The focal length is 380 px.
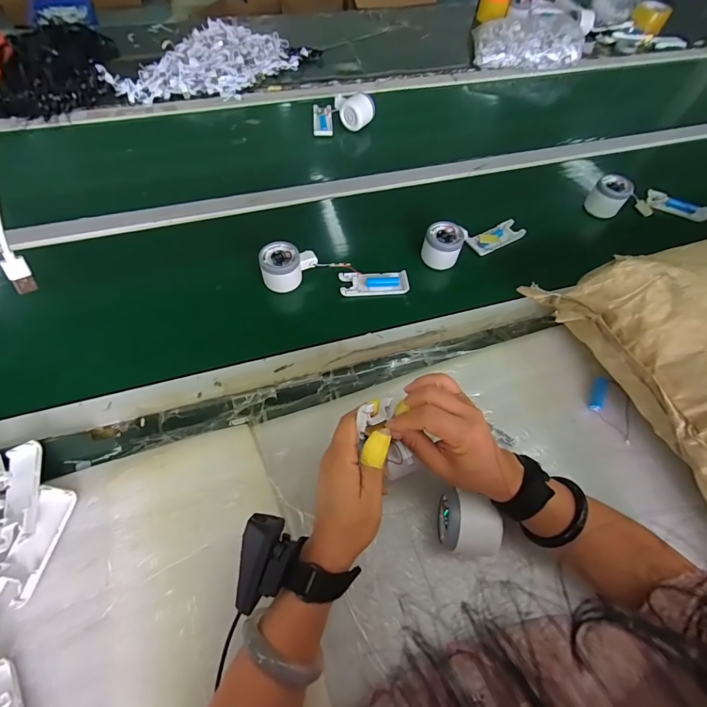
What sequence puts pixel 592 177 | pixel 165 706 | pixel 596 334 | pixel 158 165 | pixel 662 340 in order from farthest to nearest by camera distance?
pixel 158 165, pixel 592 177, pixel 596 334, pixel 662 340, pixel 165 706

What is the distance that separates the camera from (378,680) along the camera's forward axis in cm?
34.2

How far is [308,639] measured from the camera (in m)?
0.306

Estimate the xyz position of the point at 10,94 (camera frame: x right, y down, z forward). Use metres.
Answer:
(-0.699, -0.527, 0.763)

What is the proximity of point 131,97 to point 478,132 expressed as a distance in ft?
2.818

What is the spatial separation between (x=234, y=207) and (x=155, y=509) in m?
0.496

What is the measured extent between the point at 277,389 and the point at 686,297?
1.496 ft

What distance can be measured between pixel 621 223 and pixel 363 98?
555mm

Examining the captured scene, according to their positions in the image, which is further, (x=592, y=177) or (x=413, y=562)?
(x=592, y=177)

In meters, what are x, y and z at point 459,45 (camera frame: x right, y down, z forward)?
(0.294, -0.859, 1.046)

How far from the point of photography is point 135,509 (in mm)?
396

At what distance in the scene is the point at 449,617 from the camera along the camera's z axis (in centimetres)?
36.8

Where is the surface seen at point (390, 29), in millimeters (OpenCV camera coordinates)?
(103, -896, 1037)

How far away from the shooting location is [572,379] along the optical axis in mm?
505

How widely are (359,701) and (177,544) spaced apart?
0.733 feet

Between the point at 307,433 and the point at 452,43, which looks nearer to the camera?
the point at 307,433

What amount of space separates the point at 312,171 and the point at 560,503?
751mm

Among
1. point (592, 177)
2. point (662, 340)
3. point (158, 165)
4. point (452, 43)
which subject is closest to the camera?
point (662, 340)

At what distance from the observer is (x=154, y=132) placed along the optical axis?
75.0cm

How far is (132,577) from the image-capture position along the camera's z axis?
1.208 feet

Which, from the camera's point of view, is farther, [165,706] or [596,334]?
[596,334]

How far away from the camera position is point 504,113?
1.011 m

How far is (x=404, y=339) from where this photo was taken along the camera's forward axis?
1.748 feet
